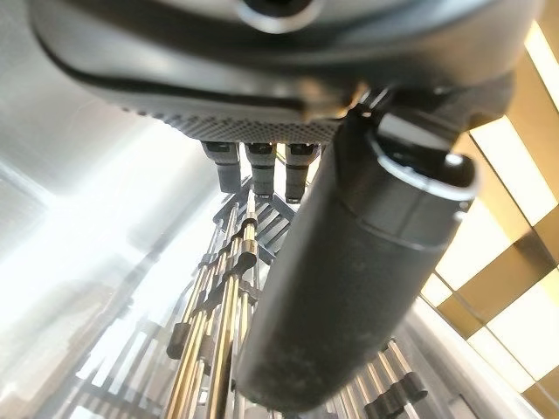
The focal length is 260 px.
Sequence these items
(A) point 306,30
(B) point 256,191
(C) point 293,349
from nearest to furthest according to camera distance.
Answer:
(A) point 306,30, (C) point 293,349, (B) point 256,191

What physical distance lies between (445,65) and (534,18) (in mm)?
21

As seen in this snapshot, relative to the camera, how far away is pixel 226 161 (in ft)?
0.429

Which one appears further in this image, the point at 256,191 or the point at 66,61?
the point at 256,191

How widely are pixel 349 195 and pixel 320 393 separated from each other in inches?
2.08

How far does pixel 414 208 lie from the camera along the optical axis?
4.9 cm

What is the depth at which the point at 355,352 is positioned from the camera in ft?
0.208

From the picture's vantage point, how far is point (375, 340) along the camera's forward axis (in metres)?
0.063

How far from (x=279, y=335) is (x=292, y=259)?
0.065 ft

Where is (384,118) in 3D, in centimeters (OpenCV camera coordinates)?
(1.7, -1.9, 4.9)

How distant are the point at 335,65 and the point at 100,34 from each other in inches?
1.51

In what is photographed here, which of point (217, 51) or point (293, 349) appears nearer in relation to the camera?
point (217, 51)

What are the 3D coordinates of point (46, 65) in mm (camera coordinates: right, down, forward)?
(-289, -184, 309)

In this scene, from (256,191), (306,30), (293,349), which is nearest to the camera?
(306,30)

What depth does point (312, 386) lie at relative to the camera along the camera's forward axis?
69 mm

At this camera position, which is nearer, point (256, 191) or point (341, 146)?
point (341, 146)

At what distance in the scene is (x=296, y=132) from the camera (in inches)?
2.96

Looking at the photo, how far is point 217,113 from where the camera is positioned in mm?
62

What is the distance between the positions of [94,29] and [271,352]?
0.073 metres

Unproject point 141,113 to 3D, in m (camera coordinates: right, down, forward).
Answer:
(-0.035, -0.025, 0.062)

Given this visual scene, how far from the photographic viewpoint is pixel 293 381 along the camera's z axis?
2.72 inches

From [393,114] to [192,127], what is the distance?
0.166 feet

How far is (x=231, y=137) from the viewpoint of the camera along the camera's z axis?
0.263 ft
